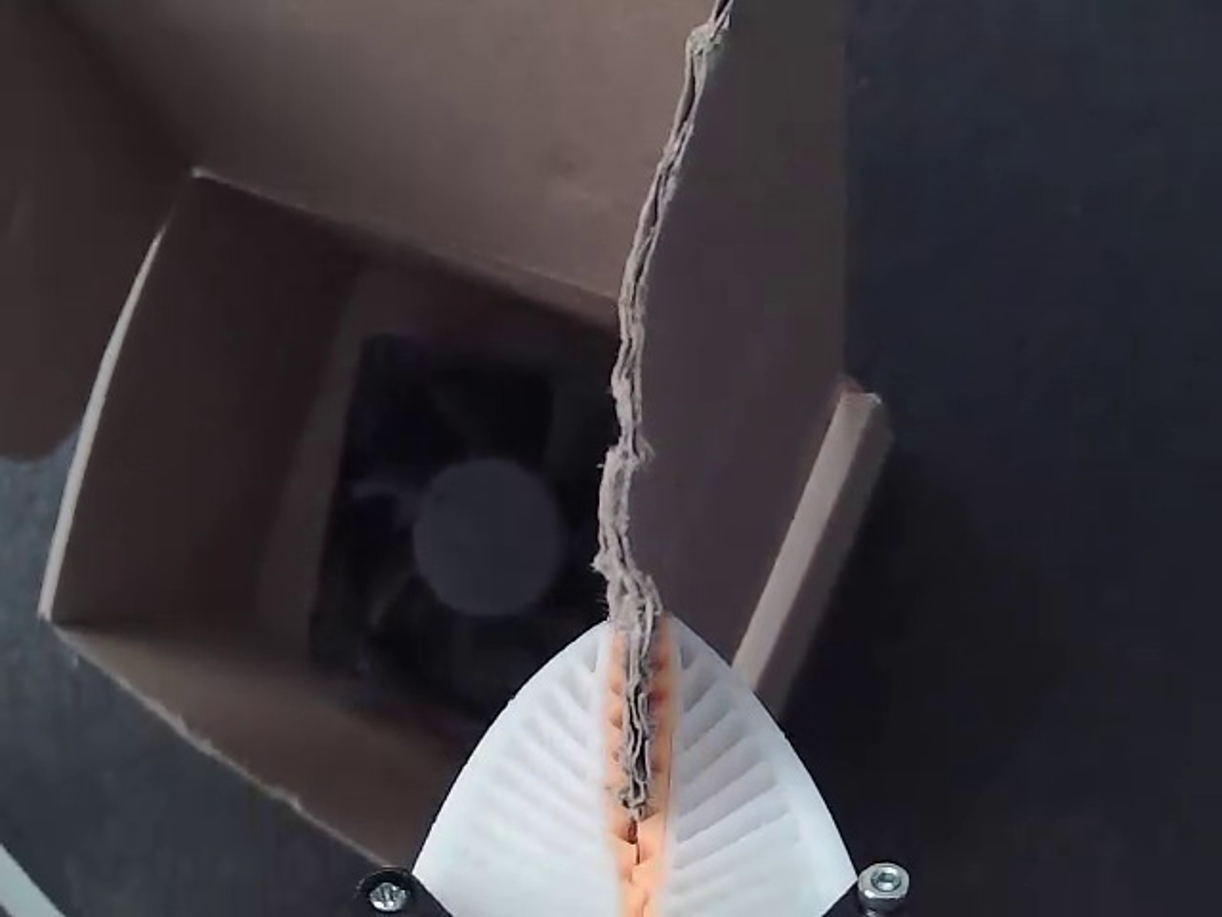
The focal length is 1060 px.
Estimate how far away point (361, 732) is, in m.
0.272
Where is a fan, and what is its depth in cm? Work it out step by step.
Position in the image: (461, 581)
Endpoints: (441, 706), (501, 361)
Apparent size = sqrt((501 - 441)^2 + (706 - 361)^2) = 350 px
Actual size ≈ 9.5 cm
Distance from the camera = focal length * actual size / apparent size = 1060 * 9.5 / 350 = 28.8 cm
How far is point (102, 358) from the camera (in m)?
0.234
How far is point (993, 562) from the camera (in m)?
0.256
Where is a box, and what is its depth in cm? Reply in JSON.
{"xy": [256, 218], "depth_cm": 26.1}
